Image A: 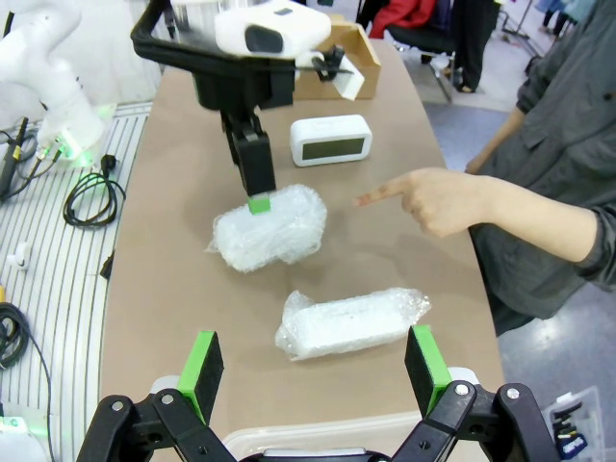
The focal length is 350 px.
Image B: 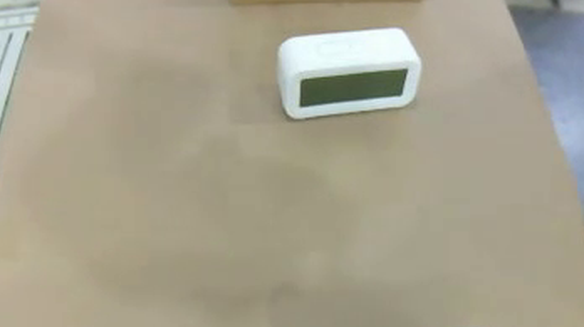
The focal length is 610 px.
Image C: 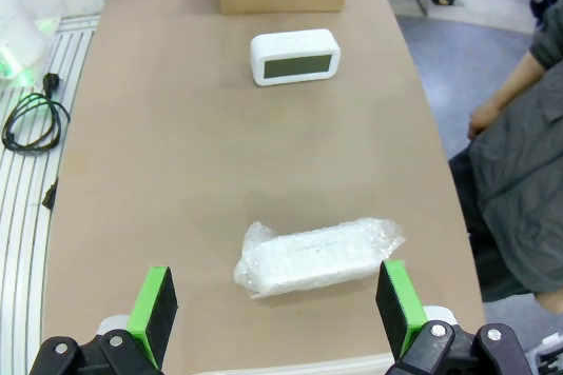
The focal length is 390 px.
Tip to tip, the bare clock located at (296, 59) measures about 6 inches.
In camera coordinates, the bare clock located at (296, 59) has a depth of 23 inches.
